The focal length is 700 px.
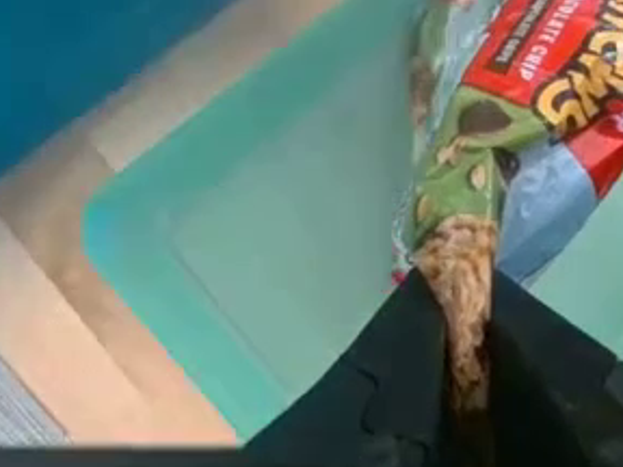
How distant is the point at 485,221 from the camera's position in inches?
3.49

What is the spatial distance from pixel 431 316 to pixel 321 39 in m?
0.235

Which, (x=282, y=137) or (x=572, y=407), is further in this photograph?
(x=282, y=137)

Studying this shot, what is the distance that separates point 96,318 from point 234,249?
0.063 metres

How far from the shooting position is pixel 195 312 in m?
0.300

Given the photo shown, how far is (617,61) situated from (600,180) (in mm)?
18

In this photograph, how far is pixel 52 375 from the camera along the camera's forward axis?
300mm

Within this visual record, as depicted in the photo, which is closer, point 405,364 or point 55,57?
point 405,364

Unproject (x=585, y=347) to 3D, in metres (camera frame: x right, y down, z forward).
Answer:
(0.030, 0.012, 0.074)

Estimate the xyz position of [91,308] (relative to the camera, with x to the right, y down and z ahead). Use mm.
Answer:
(-89, 30, 301)

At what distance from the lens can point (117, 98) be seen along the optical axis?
0.984ft

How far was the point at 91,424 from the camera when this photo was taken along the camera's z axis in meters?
0.300

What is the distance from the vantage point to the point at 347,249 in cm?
29.9

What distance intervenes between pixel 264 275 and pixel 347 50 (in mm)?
102

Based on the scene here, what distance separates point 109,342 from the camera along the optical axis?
0.986 ft

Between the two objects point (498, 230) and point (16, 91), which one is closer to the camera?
point (498, 230)

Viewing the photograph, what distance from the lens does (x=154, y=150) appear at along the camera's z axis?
300 mm

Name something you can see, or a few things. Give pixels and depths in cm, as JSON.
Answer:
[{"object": "red Chewy granola bar", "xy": [552, 98], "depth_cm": 9.7}]
